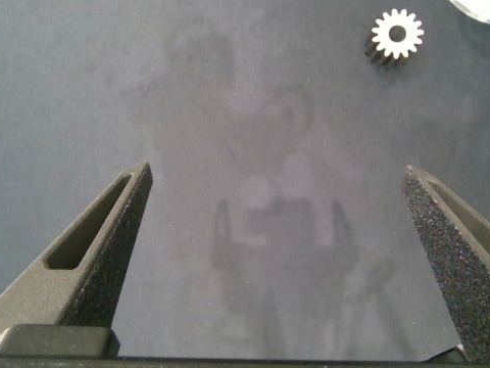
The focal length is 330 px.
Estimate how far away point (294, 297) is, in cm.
30.9
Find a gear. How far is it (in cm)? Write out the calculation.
Pixel: (393, 41)
Edges: (372, 27), (415, 49)
Apparent size = √((415 - 372)² + (49 - 27)²) = 48 px
Real size ≈ 4.0 cm
Distance from the camera = focal length · real size / apparent size = 330 · 4.0 / 48 = 27.5 cm
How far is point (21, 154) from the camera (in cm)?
32.9
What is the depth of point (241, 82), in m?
0.313
